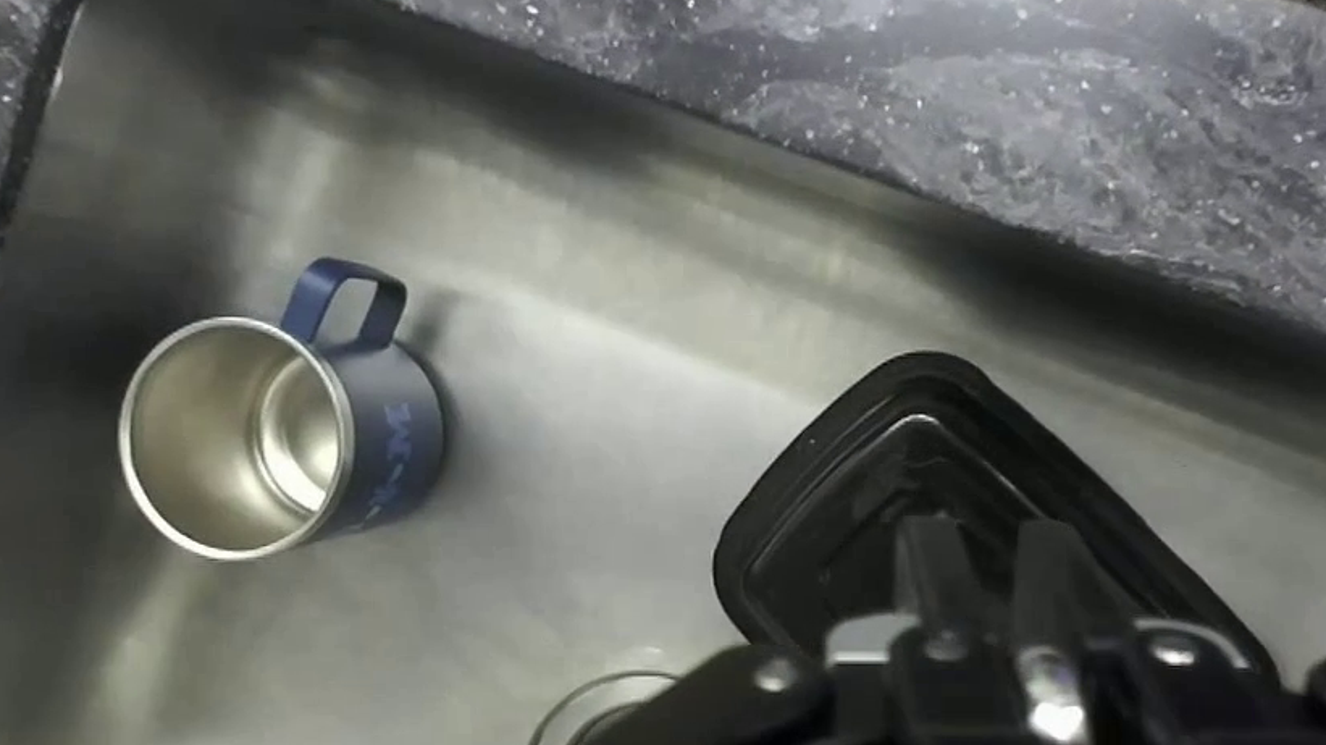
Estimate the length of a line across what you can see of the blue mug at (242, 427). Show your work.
True size ~ 12.5 cm
Edge pixels: (123, 467), (423, 367)
Apparent size = sqrt((423 - 123)**2 + (467 - 367)**2) = 316 px
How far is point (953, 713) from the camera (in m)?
0.111
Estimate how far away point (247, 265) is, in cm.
53.8
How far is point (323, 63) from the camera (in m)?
0.513
